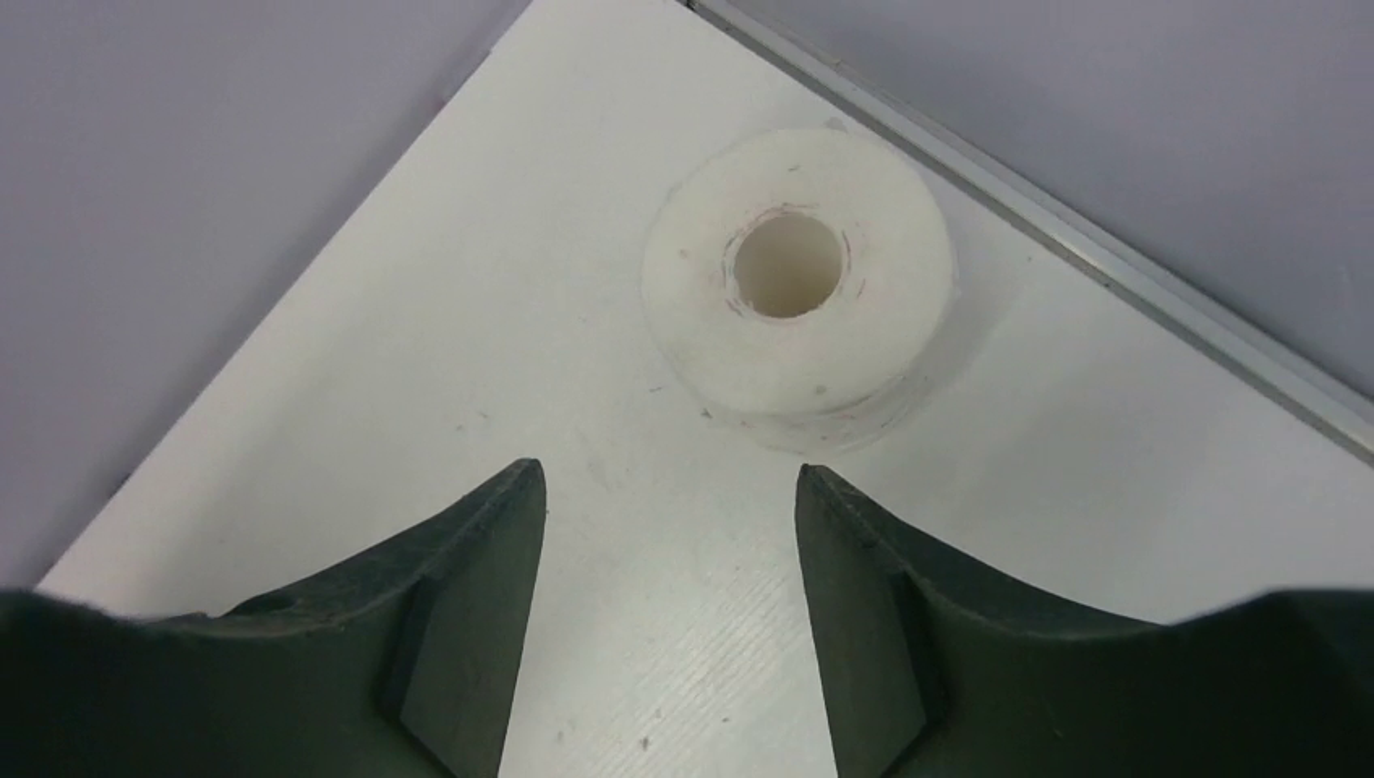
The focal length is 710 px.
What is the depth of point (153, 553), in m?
0.454
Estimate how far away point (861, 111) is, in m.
0.393
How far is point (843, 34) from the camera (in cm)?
39.9
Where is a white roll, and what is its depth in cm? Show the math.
Location: (799, 255)
Edge pixels: (740, 426), (849, 135)
Apparent size = sqrt((849 - 740)**2 + (426 - 135)**2) = 311 px
Actual size ~ 11.3 cm
Distance = focal length * actual size / apparent size = 710 * 11.3 / 311 = 25.8 cm
